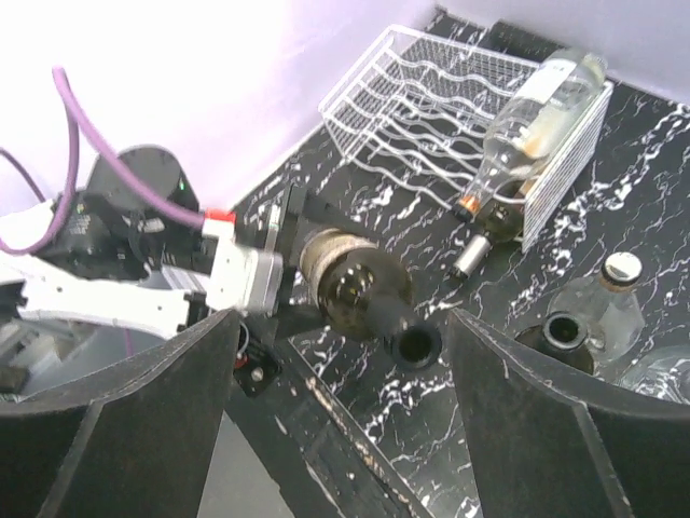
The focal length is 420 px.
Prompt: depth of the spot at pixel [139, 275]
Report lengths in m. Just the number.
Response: 0.384

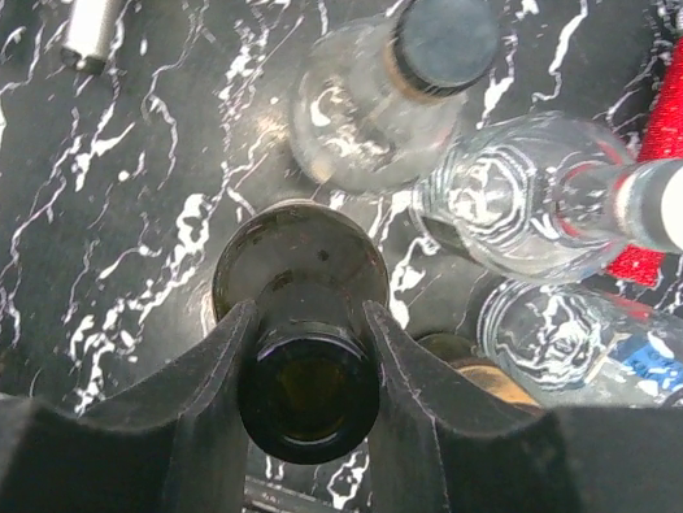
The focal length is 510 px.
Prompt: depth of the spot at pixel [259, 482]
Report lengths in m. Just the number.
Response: 0.418

